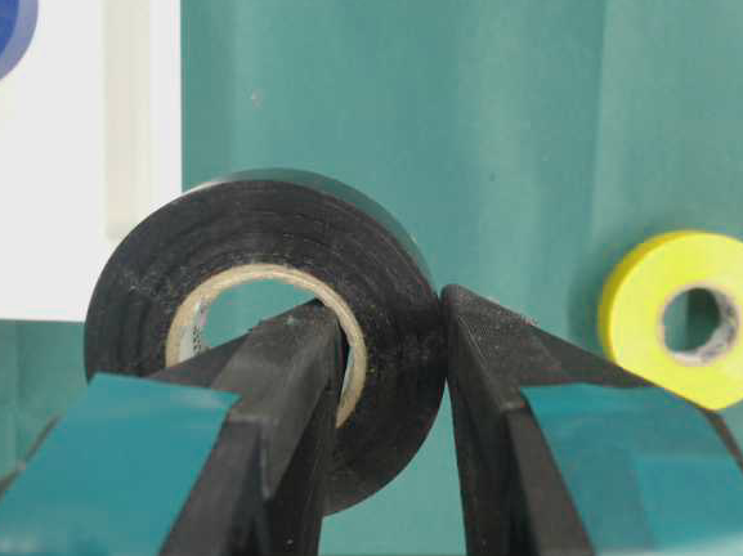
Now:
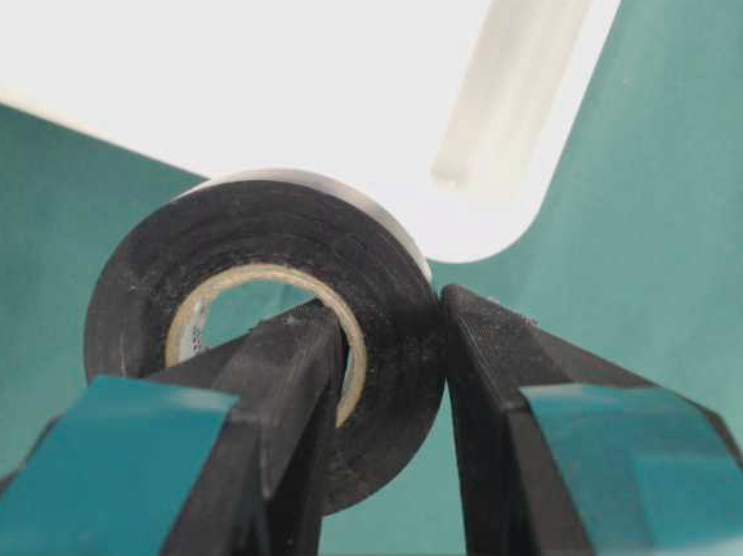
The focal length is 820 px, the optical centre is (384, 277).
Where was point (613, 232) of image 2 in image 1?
hidden
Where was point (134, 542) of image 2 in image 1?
on the gripper
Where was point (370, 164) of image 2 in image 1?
[48, 245]
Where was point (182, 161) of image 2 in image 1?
out of view
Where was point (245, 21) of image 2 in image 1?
out of view
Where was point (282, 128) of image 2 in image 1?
out of view
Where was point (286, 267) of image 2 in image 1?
moved
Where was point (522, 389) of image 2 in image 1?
on the gripper
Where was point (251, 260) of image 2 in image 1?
moved
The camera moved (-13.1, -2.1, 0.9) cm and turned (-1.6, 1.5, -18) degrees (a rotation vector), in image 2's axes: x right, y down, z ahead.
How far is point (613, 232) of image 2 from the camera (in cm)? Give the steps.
Same point in image 1: hidden, so can't triangulate
Depth by eye ≈ 33.4 cm
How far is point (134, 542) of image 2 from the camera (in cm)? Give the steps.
Same point in image 1: it moves with the camera, so can't triangulate
Depth by eye ≈ 7.0 cm
